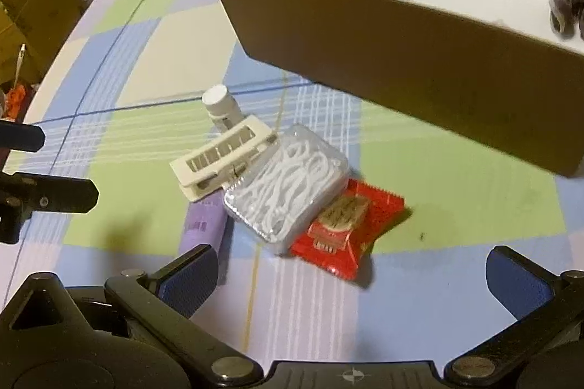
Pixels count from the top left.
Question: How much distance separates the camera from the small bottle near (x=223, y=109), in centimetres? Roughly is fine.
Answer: 34 centimetres

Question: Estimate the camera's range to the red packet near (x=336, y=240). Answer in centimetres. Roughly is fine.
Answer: 26 centimetres

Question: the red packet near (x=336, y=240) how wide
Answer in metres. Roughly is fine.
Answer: 0.04 metres

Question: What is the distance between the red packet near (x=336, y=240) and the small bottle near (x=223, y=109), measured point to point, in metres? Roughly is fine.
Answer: 0.16 metres

